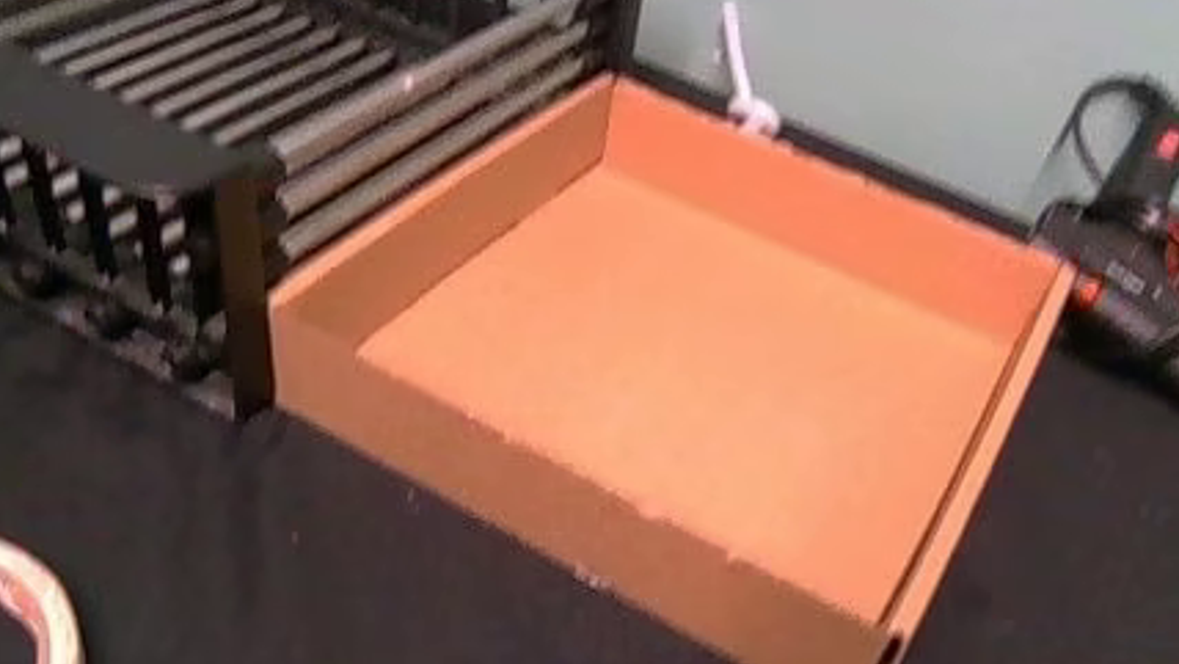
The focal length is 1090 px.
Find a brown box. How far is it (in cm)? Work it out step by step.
Location: (690, 356)
Edge pixels: (418, 195), (971, 503)
Apparent size = √((971 - 418)² + (503 - 195)²) = 633 px
Actual size ≈ 20.0 cm
Depth = focal length × actual size / apparent size = 1090 × 20.0 / 633 = 34.4 cm
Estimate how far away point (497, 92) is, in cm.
38.6
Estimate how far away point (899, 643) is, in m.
0.259
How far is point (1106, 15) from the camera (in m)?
0.447
